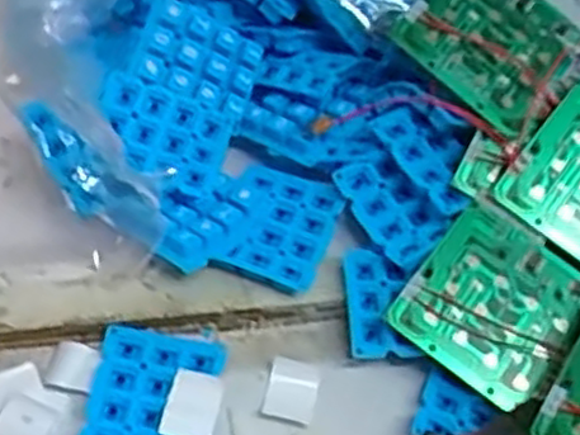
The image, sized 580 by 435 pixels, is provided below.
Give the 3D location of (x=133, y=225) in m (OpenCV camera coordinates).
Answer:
(-0.067, 0.003, 0.366)

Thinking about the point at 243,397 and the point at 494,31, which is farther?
the point at 494,31

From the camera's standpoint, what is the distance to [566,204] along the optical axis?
0.37 meters

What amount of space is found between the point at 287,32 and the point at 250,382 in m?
0.17

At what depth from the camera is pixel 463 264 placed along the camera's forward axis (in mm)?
360

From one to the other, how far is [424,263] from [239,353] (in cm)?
8.8

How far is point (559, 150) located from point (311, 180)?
0.11 metres

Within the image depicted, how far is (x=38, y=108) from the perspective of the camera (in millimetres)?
370

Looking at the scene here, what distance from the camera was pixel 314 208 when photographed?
0.39 meters

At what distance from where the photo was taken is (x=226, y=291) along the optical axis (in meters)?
0.37

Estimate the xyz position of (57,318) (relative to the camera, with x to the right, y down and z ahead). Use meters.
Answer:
(-0.096, 0.042, 0.353)

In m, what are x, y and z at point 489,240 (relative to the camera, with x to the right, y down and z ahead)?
(0.084, 0.010, 0.365)

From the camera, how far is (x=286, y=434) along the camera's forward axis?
1.124 ft

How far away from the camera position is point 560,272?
1.186ft

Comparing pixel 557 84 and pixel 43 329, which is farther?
pixel 557 84

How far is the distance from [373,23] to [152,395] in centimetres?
19.5

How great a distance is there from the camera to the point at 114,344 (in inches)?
13.87

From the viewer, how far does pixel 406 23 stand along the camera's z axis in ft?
1.24

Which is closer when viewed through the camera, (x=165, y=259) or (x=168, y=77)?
(x=165, y=259)

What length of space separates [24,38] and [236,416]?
0.23m

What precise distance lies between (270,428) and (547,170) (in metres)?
0.16
